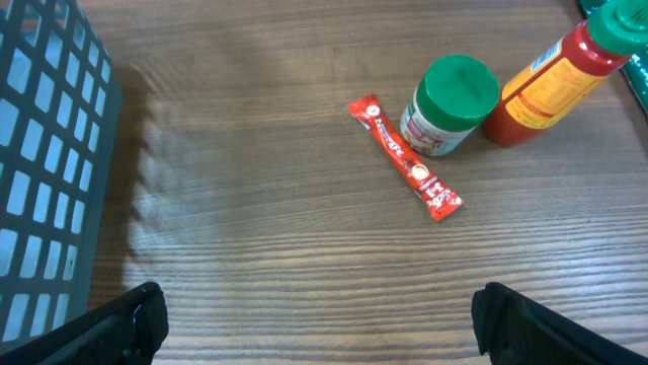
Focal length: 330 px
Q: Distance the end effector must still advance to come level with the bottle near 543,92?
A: Roughly 21.5 centimetres ahead of the tips.
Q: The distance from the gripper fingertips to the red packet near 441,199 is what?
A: I'd put it at 25.8 centimetres.
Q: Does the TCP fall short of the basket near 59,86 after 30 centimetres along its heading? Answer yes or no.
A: No.
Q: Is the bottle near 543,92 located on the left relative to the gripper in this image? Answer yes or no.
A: No.
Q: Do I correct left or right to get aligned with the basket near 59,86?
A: From what I can see, left.
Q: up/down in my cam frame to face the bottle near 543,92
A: It's up.
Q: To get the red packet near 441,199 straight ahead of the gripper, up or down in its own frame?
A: You'd move down.
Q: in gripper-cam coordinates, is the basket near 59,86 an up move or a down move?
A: The answer is up.
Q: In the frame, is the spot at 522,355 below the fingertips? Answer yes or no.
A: Yes.
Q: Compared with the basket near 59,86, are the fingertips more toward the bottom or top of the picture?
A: The fingertips are nearer the bottom of the picture than the basket near 59,86.
